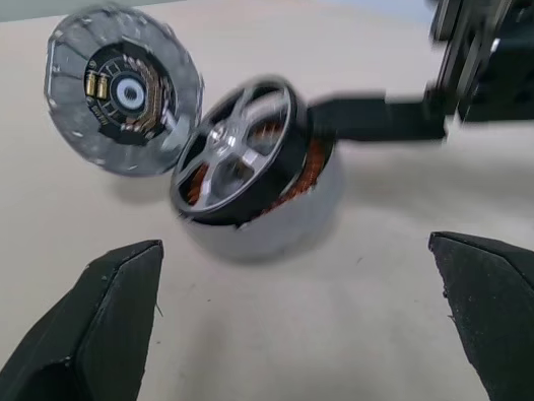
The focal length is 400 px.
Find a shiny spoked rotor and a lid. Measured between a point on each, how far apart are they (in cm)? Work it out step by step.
Shiny spoked rotor: pixel (244, 157), depth ≈ 18.1 cm
Lid: pixel (124, 84), depth ≈ 20.0 cm
Offset across the image ≈ 7.2 cm
Depth offset = 20.0 − 18.1 = 1.9 cm
Total distance = √(offset across the image² + depth offset²) = √(7.2² + 1.9²) = 7.4 cm
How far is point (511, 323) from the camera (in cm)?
7.4
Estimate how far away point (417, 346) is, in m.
0.16
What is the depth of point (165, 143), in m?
0.22
